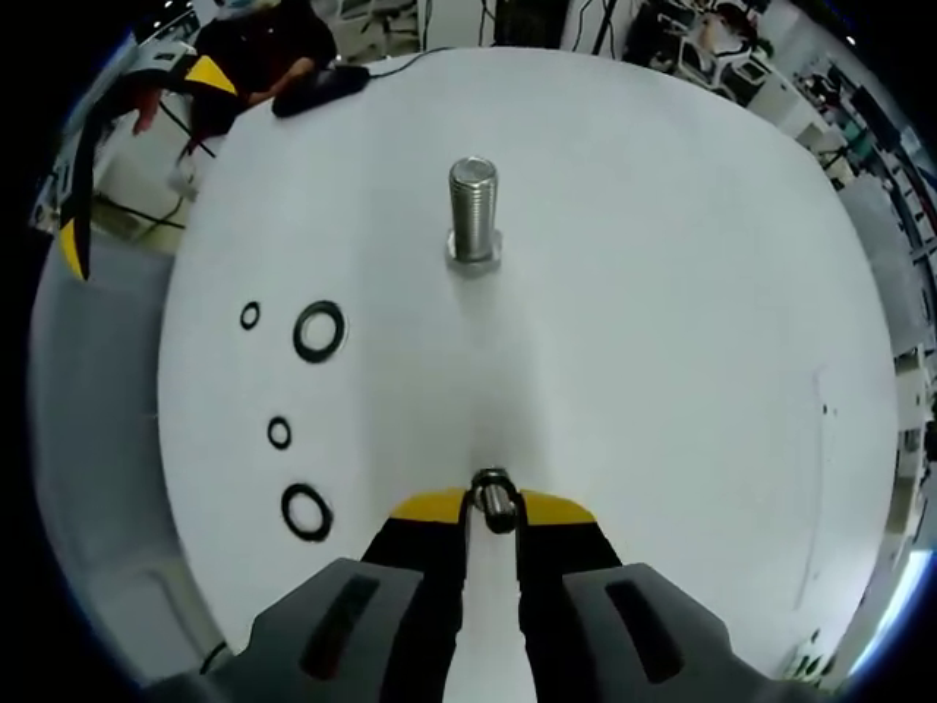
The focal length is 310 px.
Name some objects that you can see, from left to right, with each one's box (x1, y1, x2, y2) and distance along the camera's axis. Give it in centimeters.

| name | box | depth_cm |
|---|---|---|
| black rubber ring | [281, 483, 334, 542] | 13.9 |
| black rubber ring | [293, 300, 347, 363] | 16.0 |
| large silver bolt | [447, 157, 501, 277] | 14.6 |

